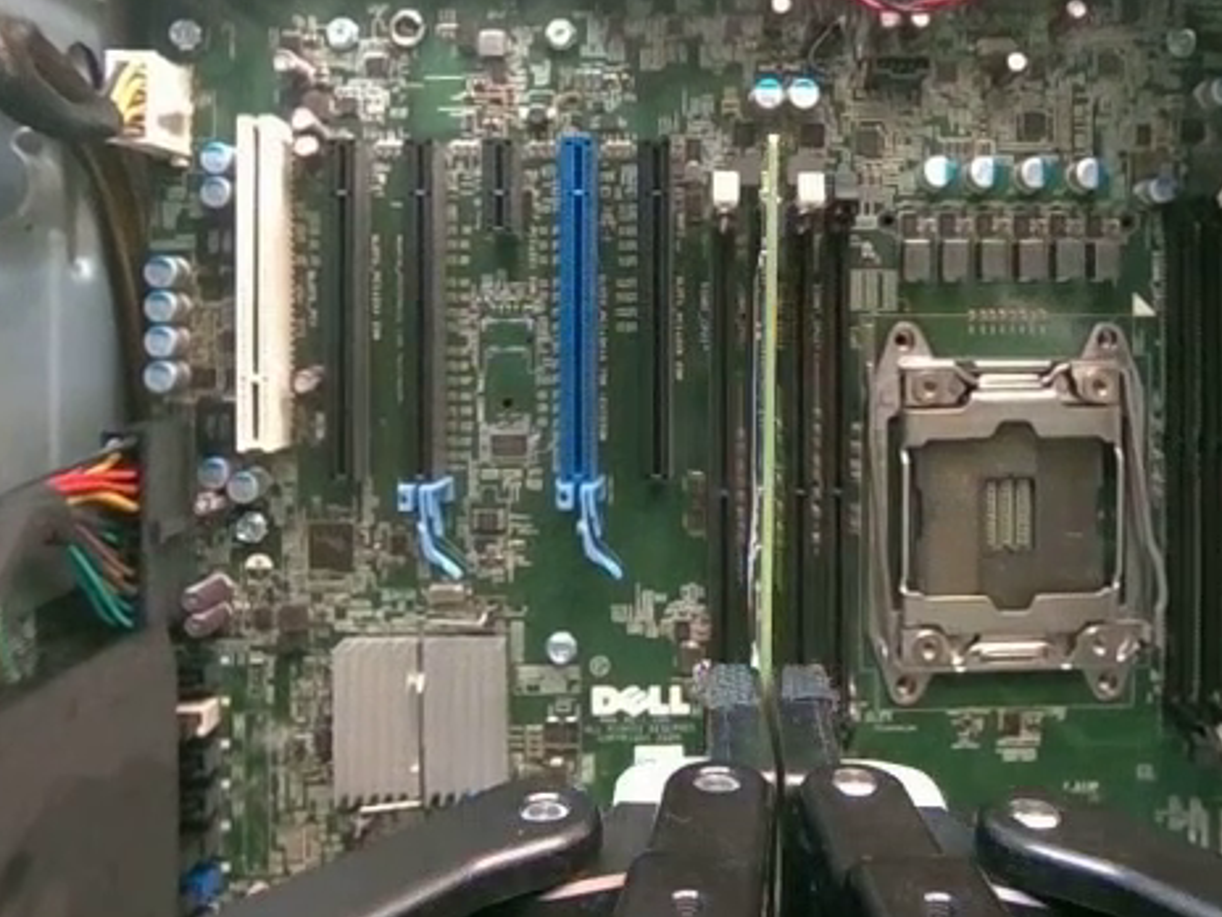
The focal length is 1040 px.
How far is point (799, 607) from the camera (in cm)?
27.7
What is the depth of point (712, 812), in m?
0.093
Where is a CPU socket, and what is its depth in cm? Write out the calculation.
Position in the image: (1015, 562)
Edges: (1015, 362), (1015, 670)
Size in pixels = 670 - 362 = 308 px
True size ≈ 8.3 cm
Distance = focal length × true size / size in pixels = 1040 × 8.3 / 308 = 28.0 cm
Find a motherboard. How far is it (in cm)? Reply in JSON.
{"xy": [628, 341], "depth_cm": 27.9}
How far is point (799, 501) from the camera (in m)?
0.278
